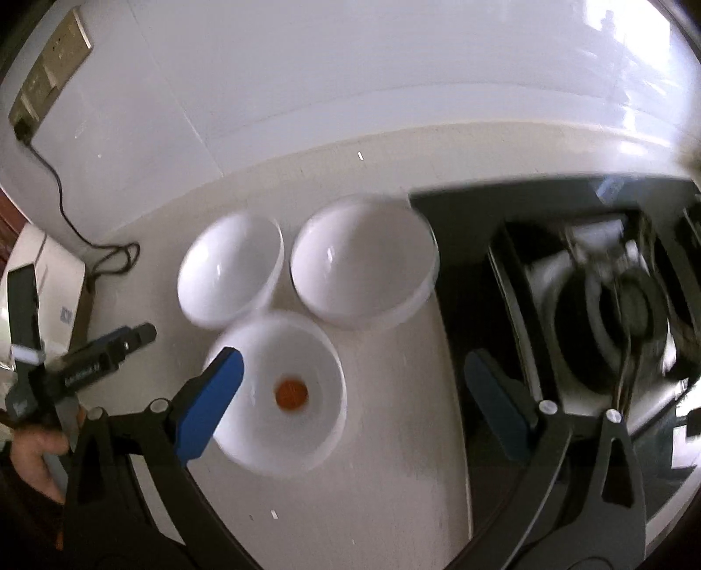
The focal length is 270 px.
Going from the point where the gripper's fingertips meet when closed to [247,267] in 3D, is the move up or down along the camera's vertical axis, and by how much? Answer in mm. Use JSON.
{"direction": "up", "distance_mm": 52}

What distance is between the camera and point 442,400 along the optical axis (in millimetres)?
201

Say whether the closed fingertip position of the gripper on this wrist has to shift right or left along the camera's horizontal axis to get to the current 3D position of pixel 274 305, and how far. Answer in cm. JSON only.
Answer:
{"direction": "left", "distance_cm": 8.5}

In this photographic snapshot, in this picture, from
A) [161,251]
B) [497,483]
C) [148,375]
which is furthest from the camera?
[161,251]

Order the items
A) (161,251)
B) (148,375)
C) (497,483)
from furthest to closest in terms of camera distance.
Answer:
(161,251), (148,375), (497,483)

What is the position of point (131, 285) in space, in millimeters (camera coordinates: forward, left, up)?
(350, 375, -4)

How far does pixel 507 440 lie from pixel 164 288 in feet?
1.386

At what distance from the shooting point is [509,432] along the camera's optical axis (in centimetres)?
7.0

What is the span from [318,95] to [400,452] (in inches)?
13.68

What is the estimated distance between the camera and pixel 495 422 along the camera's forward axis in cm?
8.1

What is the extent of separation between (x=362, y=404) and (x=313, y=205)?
0.257m

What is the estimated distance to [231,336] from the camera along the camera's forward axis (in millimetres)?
186

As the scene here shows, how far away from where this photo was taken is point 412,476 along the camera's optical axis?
0.170m

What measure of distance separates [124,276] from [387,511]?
0.529 metres

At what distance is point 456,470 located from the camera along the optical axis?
0.546ft

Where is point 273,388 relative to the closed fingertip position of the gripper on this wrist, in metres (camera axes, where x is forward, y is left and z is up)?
(0.075, 0.065, -0.050)

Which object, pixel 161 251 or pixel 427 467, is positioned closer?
pixel 427 467

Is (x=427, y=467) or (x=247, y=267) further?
(x=247, y=267)

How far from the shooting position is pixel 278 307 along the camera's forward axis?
0.930 ft

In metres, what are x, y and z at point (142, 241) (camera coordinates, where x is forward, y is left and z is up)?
(0.389, 0.389, 0.076)

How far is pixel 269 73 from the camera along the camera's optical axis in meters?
0.195

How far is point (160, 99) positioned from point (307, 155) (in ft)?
0.666

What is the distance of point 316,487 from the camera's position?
0.580 feet

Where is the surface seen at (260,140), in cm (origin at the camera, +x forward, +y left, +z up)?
(28.6, 11.2, 17.5)

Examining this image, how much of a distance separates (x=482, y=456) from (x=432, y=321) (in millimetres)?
132

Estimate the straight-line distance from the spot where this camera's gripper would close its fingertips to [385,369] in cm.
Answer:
10.5

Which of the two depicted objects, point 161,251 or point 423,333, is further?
point 161,251
